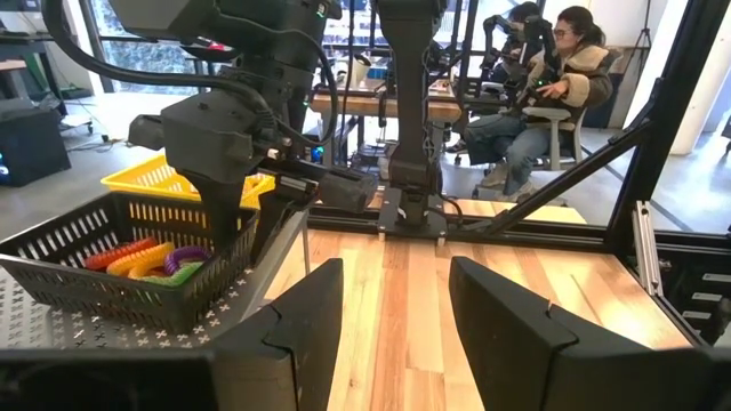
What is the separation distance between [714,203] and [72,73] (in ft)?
21.225

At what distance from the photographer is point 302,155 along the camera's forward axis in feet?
0.902

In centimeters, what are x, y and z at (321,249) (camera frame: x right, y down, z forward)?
(-8.1, 7.0, 64.5)

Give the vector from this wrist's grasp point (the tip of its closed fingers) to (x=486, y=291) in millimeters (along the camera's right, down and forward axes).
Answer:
(16, -1, -28)

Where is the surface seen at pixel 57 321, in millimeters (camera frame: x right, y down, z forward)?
(-225, 81, 265)

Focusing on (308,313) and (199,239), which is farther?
(199,239)

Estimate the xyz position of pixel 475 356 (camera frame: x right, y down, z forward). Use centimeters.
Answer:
(2.6, 3.5, 8.9)

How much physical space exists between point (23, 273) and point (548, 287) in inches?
23.95

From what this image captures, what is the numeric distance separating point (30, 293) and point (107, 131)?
4374mm

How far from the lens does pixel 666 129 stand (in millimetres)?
544

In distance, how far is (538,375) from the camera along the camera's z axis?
0.207 feet

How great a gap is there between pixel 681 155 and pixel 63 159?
5907mm

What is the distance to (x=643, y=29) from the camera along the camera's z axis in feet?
11.859

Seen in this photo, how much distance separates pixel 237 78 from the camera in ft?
0.764

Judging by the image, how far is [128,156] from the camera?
342.7cm

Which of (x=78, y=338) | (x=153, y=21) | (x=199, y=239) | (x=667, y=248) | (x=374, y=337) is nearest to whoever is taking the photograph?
(x=153, y=21)

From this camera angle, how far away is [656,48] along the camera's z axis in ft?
11.577

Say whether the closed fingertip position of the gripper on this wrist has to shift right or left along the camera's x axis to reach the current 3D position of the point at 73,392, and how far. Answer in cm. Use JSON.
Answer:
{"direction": "left", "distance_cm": 3.9}

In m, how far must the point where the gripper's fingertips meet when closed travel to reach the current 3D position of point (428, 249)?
0.556

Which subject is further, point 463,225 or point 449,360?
point 463,225

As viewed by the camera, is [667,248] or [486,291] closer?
[486,291]

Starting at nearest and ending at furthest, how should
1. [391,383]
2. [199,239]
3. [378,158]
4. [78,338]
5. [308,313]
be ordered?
[308,313], [78,338], [199,239], [391,383], [378,158]

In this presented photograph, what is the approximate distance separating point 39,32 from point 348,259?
4.778 meters

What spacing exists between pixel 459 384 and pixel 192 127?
372 mm

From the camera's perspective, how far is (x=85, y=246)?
0.316 m

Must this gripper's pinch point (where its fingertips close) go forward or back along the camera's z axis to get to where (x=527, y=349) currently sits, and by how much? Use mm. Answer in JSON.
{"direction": "back", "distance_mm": 43}

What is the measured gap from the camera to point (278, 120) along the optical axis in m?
0.231
